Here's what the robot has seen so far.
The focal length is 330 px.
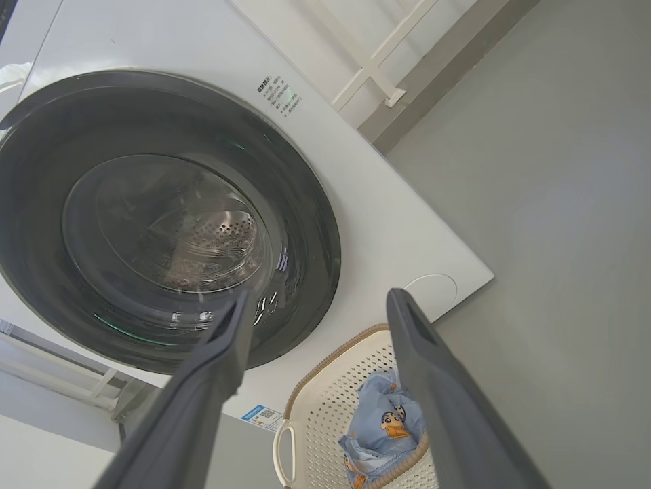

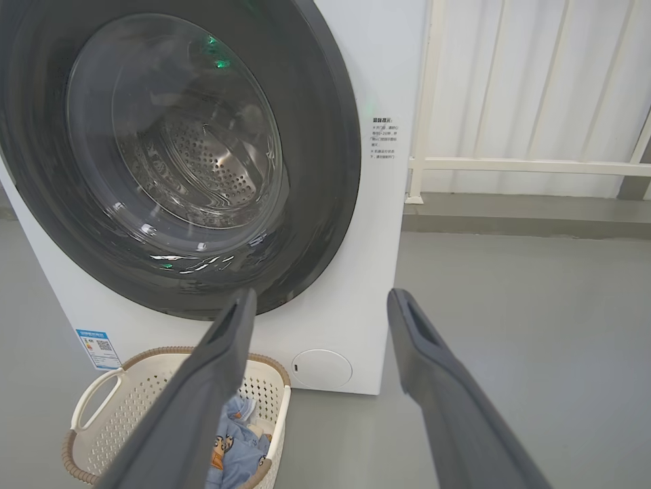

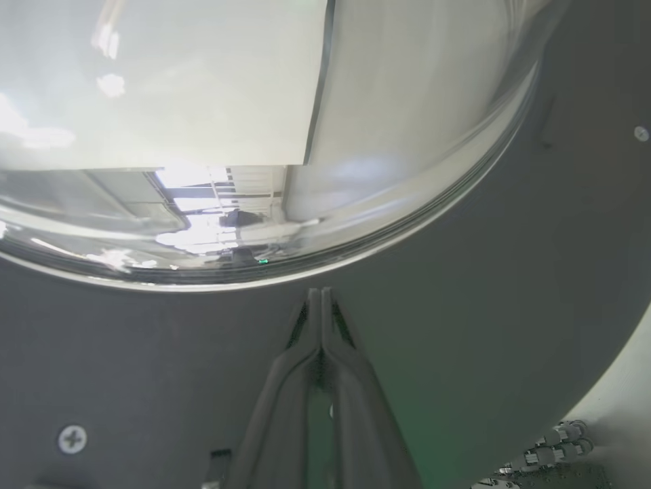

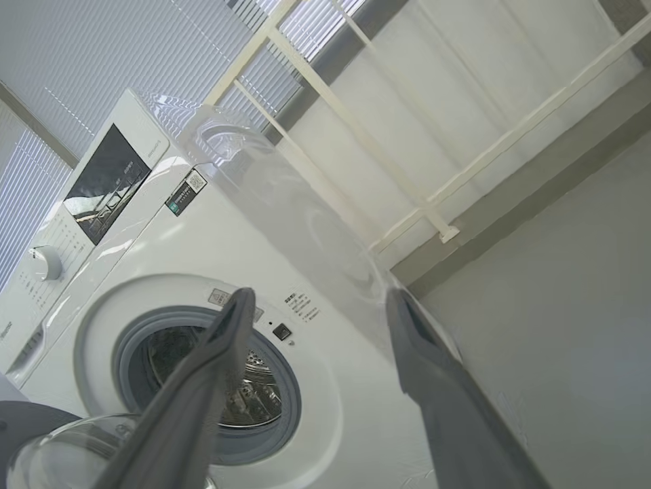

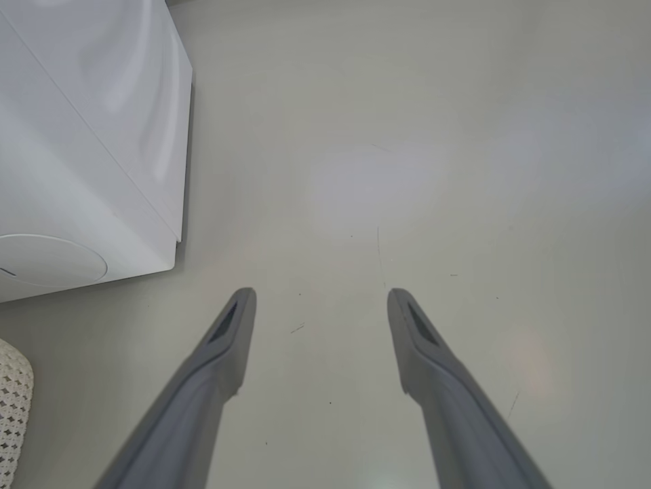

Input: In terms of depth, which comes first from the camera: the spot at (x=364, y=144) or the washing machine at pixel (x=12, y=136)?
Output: the washing machine at pixel (x=12, y=136)
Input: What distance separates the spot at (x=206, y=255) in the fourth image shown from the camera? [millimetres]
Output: 421 mm
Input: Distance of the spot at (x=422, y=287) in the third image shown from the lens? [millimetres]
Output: 132 mm
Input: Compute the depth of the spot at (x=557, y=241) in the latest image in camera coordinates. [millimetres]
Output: 403 mm
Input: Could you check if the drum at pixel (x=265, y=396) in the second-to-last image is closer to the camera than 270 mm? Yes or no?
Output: no
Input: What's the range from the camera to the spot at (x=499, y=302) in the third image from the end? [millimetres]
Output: 132 mm
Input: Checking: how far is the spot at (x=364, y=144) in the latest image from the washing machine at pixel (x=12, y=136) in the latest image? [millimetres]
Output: 418 mm
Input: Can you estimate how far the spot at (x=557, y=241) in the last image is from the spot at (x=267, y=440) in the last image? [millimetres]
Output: 385 mm
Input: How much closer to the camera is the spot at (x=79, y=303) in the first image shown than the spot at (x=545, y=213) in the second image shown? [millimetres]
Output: 735 mm
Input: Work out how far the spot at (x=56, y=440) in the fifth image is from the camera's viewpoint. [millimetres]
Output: 327 mm
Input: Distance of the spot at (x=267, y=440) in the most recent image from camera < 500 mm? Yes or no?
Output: yes
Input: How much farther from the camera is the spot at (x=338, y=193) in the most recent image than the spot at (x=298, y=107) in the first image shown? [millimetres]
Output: 85 mm
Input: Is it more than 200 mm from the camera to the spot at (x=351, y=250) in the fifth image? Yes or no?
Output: yes
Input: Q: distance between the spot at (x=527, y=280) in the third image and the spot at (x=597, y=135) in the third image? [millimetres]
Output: 87 mm
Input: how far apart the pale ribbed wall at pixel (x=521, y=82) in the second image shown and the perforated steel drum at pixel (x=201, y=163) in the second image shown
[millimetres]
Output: 1113 mm
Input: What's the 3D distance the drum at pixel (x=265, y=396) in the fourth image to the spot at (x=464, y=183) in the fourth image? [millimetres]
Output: 965 mm
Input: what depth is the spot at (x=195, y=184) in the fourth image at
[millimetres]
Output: 399 mm
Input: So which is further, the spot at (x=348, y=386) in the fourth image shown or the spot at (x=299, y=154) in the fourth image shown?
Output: the spot at (x=299, y=154) in the fourth image shown
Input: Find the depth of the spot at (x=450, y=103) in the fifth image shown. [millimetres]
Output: 545 mm
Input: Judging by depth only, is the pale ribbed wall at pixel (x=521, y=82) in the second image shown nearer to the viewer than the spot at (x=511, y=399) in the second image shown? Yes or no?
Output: no
